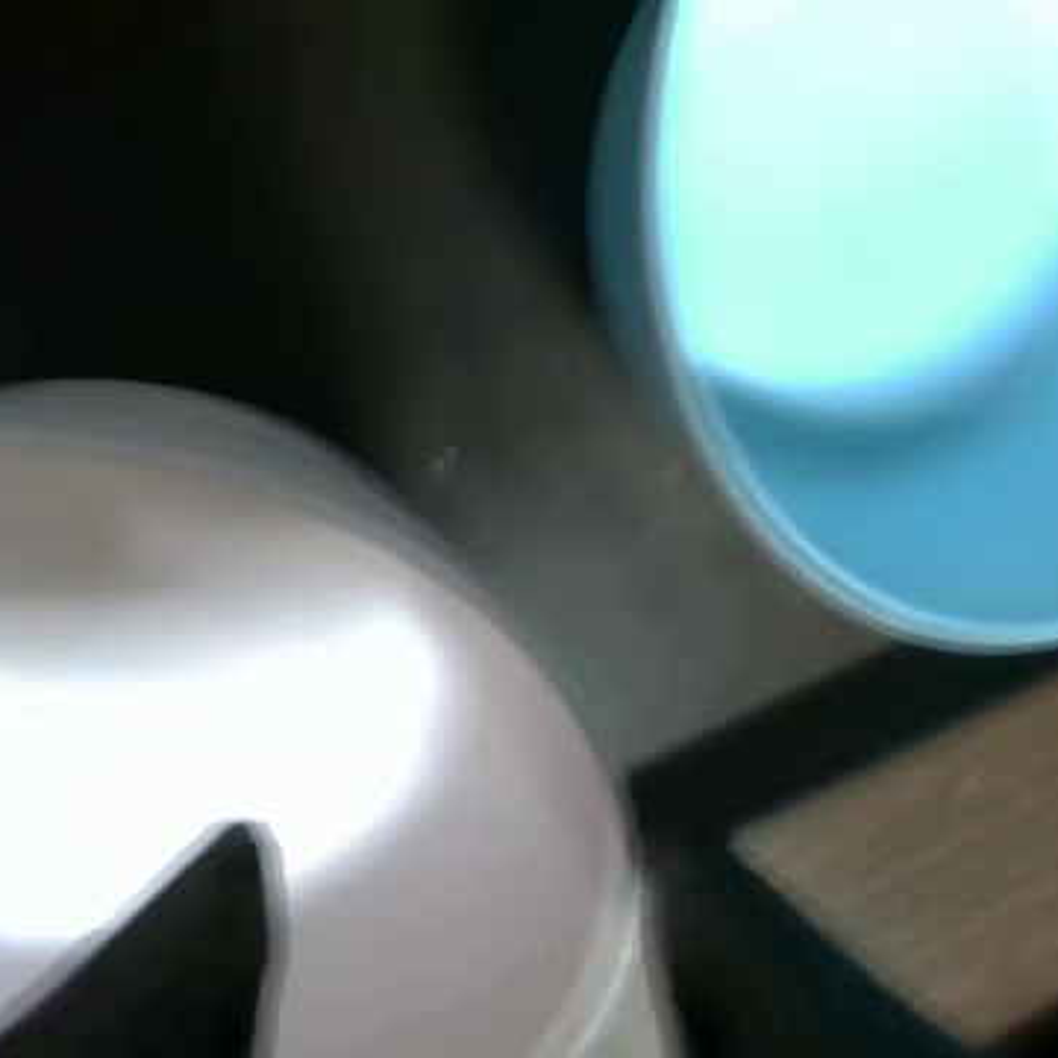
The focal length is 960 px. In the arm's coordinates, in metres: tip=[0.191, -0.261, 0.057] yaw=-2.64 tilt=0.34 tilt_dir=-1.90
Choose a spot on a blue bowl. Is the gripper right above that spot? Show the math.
Blue bowl: at (1003, 518)
Going straight down, the gripper lands at: (356, 668)
Gap right in the image ≈ 0.095 m
Gap up in the image ≈ 0.024 m
Image right, in the arm's axes = (cos(yaw), sin(yaw)) = (cos(-2.64), sin(-2.64)) = (-0.877, -0.481)
Image up, in the arm's axes = (-sin(yaw), cos(yaw)) = (0.481, -0.877)
Move = gap right * image right + gap up * image up = 0.095 * (-0.877, -0.481) + 0.024 * (0.481, -0.877) = (-0.072, -0.067) m
Target = tip + move = (0.191, -0.261) + (-0.072, -0.067) = (0.119, -0.328) m
Length of the move = sqrt((-0.072)^2 + (-0.067)^2) = 0.098 m
Lined up (within 0.02 m)? 0.098 >= 0.02, so no
